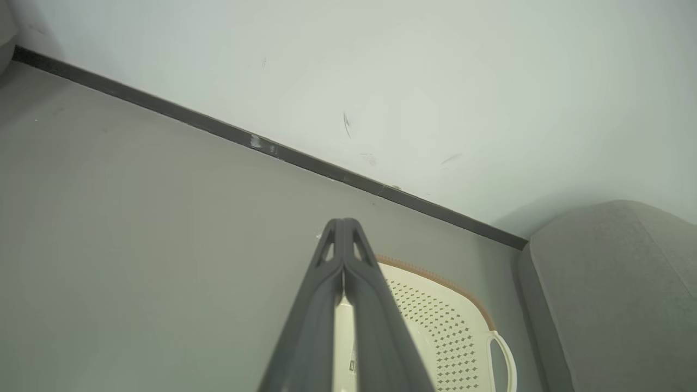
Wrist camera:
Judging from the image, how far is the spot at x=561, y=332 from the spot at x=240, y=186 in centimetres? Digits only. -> 74.4
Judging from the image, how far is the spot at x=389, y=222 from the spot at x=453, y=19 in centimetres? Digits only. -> 46.2
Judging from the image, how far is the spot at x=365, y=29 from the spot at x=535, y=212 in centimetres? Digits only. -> 62.7
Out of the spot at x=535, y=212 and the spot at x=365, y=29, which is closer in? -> spot at x=365, y=29
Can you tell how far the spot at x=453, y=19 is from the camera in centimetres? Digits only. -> 43.1
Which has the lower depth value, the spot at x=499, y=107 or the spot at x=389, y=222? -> spot at x=499, y=107
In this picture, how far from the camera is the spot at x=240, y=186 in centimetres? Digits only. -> 61.5
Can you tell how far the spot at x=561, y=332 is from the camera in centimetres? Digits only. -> 51.4
